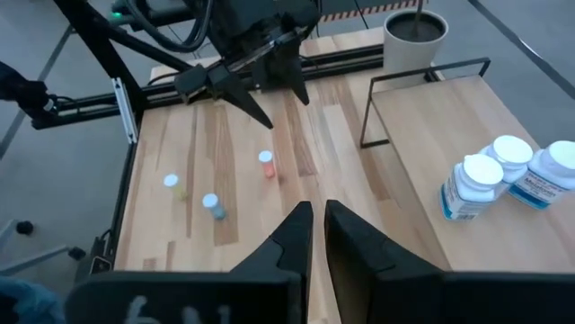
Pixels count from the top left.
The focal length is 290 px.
<question>how about the spot at pixel (331, 146), is it farther than 1000 millimetres from the camera</question>
<answer>No</answer>
<question>Distance of the spot at pixel (329, 295) from the lens? I need it in mm. Roughly is fine.</question>
<answer>471</answer>
<question>How far back from the lens is the spot at pixel (462, 257)? I need it in mm. Roughly is fine.</question>
<answer>341</answer>
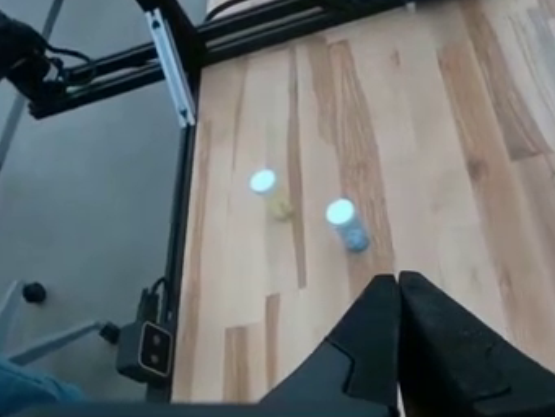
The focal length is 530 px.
<question>how about the spot at pixel (308, 334), is it farther than 1000 millimetres from the camera</question>
<answer>No</answer>
<question>Distance of the spot at pixel (441, 56) from the lens? I need it in mm. Roughly is fine.</question>
<answer>630</answer>
<question>How far back from the lens is the spot at pixel (57, 351)? I need it in mm. Roughly is fine.</question>
<answer>1835</answer>
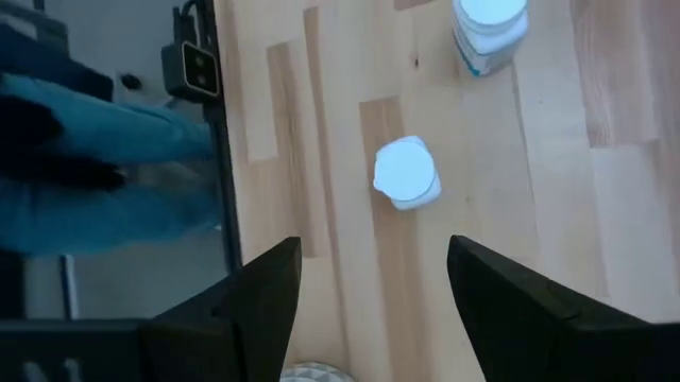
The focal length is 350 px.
<question>how about the spot at pixel (334, 110), is it farther than 200 millimetres from the camera</question>
<answer>Yes</answer>
<question>Distance of the spot at pixel (370, 190) from the lens? I need it in mm. Roughly is fine.</question>
<answer>324</answer>
<question>How far back from the lens is the spot at pixel (546, 117)? I need it in mm. Roughly is fine.</question>
<answer>276</answer>
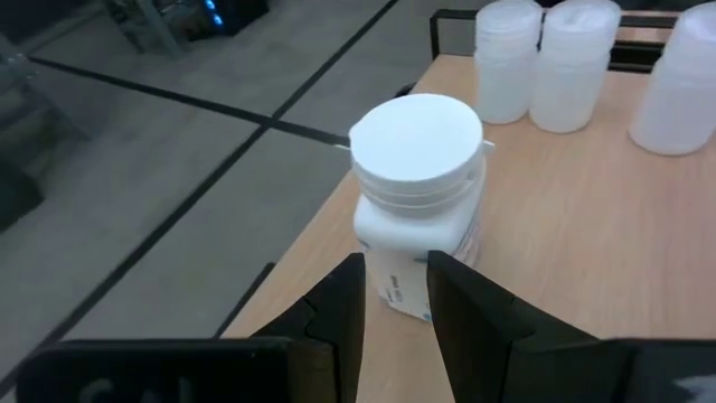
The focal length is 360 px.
<question>how about the spot at pixel (168, 115), is it farther than 4000 millimetres from the camera</question>
<answer>No</answer>
<question>Distance of the spot at pixel (102, 66) from the lens? I need it in mm. Roughly is fine.</question>
<answer>2861</answer>
<question>How far back from the lens is the spot at pixel (290, 175)? I need it in mm. Roughly is fine.</question>
<answer>1592</answer>
